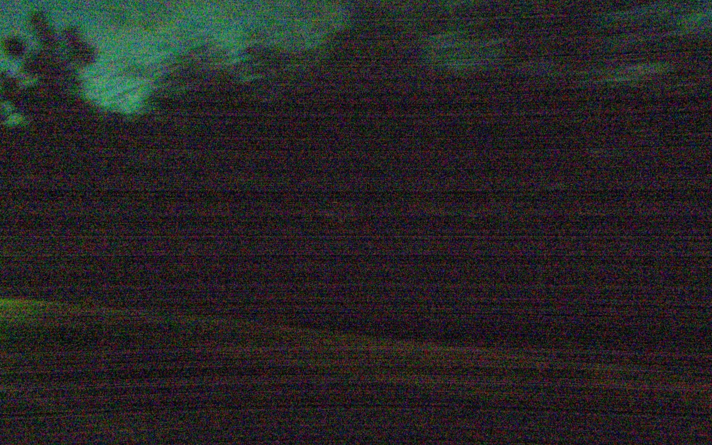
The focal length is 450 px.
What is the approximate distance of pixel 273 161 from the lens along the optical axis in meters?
6.30

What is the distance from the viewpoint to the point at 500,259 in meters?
5.17

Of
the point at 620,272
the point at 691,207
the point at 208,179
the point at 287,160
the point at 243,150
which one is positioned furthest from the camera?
the point at 208,179

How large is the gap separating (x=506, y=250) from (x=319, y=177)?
306 centimetres

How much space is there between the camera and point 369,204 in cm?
651

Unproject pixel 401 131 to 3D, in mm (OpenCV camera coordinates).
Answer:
(522, -1007, 5209)

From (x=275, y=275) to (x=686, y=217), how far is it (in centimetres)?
488

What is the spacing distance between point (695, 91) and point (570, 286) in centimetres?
222

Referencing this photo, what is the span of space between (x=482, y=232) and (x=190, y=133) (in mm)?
4893

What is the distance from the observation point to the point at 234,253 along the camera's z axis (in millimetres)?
6390

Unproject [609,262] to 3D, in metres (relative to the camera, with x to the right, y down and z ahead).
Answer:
(2.59, 0.40, 4.62)

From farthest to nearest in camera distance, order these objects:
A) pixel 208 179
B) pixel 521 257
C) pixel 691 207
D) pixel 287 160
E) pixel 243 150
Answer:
pixel 208 179, pixel 287 160, pixel 243 150, pixel 521 257, pixel 691 207

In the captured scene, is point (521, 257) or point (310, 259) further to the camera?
point (310, 259)

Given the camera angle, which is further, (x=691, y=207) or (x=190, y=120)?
(x=190, y=120)

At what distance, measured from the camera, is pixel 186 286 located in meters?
7.09

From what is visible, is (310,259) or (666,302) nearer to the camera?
(666,302)

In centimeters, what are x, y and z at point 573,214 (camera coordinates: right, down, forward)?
(233, -8, 483)

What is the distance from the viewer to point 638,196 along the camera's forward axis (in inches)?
183

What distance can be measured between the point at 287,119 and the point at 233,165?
101 centimetres

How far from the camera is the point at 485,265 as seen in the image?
4.99 meters

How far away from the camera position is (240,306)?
6.61 metres

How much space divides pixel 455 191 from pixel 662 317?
2.55m

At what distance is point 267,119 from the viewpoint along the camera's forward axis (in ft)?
21.7
